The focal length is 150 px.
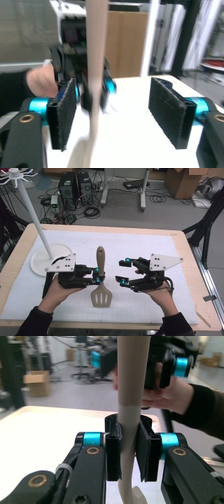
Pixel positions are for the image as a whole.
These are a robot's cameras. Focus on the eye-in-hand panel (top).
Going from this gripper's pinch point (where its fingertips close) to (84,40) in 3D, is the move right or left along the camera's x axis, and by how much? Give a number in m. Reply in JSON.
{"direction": "left", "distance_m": 0.038}

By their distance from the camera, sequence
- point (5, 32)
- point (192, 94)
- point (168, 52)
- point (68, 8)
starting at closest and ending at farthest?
point (68, 8) → point (192, 94) → point (168, 52) → point (5, 32)

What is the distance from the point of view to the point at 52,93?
277 mm

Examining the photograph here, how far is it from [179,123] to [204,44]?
8.309 feet

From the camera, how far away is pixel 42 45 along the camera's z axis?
8.254 feet

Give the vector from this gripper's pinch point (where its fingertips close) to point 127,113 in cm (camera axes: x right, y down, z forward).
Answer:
(4.7, 8.0, 33.6)

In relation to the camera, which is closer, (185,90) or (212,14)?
(185,90)

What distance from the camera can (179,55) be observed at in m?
1.39

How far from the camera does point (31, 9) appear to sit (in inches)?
88.30

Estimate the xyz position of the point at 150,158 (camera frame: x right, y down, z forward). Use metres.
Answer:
(0.081, 0.159, 0.333)

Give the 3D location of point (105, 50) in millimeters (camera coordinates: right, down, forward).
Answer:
(-73, -388, 1777)

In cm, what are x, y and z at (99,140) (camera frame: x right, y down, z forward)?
(-3.0, 13.6, 36.5)

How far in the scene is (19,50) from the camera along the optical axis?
2.42 meters

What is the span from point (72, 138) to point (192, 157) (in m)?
0.27

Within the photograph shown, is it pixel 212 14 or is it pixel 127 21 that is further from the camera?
pixel 212 14

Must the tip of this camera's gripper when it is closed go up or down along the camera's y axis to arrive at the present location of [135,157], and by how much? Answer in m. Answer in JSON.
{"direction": "down", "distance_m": 0.152}

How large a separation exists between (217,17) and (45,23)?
2637 mm

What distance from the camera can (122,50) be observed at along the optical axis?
183.5 cm

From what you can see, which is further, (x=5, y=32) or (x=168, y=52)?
(x=5, y=32)

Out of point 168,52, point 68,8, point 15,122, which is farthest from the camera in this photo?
point 168,52

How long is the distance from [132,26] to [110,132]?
1.58 m

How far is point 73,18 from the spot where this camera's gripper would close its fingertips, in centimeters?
13.5

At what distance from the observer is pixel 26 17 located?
226.2cm

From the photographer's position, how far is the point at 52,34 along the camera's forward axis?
8.212ft

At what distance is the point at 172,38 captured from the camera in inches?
59.82

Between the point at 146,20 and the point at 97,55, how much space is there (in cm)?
183.9

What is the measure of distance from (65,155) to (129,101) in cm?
26.5
